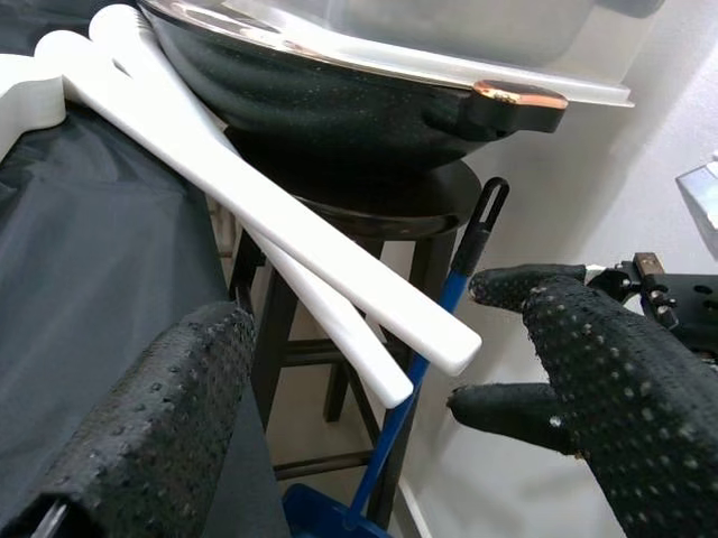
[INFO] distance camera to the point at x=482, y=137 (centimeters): 32.4
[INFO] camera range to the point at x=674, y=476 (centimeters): 6.2
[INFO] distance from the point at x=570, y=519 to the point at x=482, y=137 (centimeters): 47.1
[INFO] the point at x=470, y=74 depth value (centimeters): 30.9
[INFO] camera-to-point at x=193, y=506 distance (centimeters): 6.8
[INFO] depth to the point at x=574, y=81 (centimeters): 36.0
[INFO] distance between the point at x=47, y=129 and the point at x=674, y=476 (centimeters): 41.0
